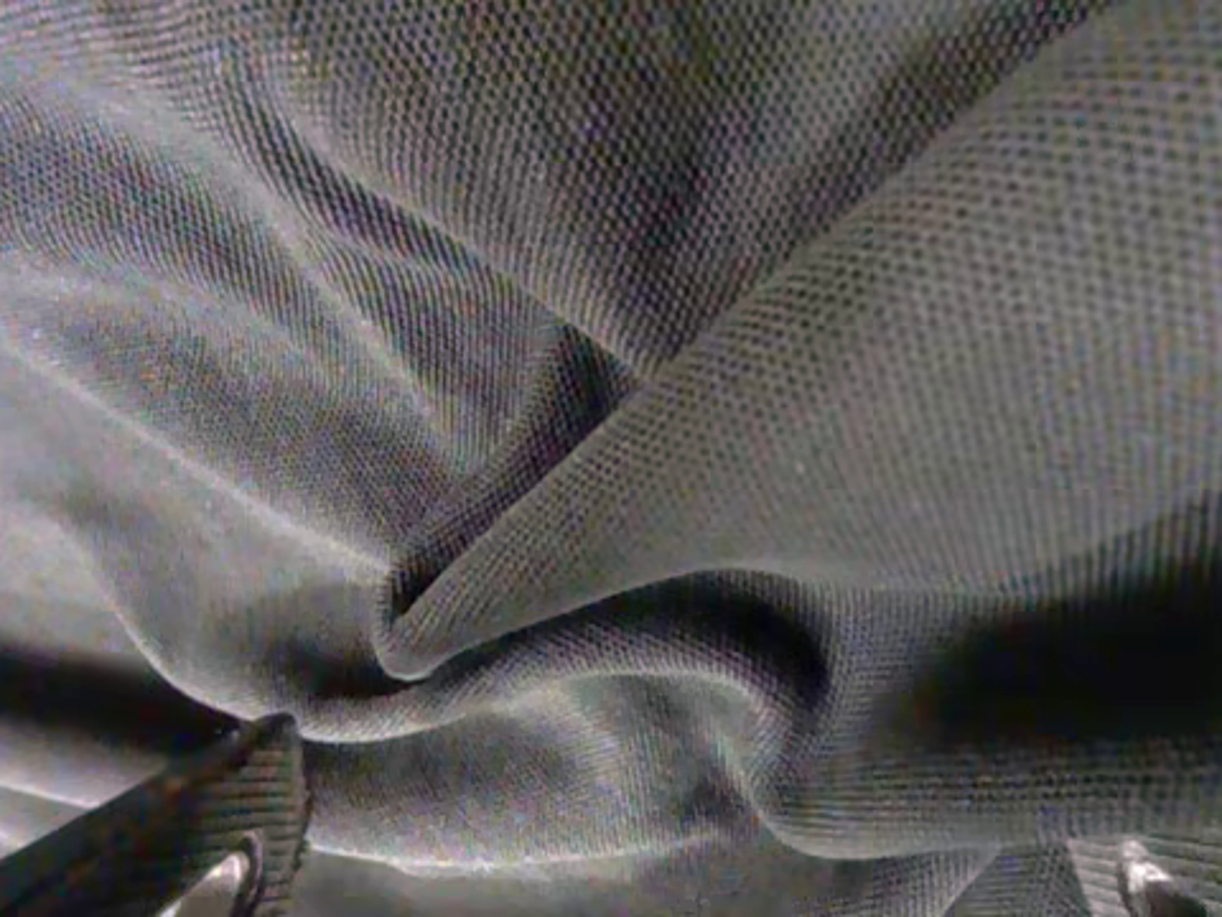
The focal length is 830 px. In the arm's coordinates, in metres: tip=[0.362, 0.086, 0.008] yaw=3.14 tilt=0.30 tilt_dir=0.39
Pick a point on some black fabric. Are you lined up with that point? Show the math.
Black fabric: at (787, 419)
Going straight down, the gripper lands at: (720, 704)
Offset right in the image ≈ 0.007 m
Offset up in the image ≈ 0.043 m
Image right, in the arm's axes = (cos(yaw), sin(yaw)) = (cos(3.14), sin(3.14)) = (-1.000, 0.002)
Image up, in the arm's axes = (-sin(yaw), cos(yaw)) = (-0.002, -1.000)
Move = offset right · image right + offset up · image up = 0.007 · (-1.000, 0.002) + 0.043 · (-0.002, -1.000) = (-0.007, -0.043) m
New position = tip + move = (0.362, 0.086) + (-0.007, -0.043) = (0.355, 0.043) m
Distance to move = √((-0.007)² + (-0.043)²) = 0.044 m
Lined up (within 0.02 m)? 0.044 ≥ 0.02, so no
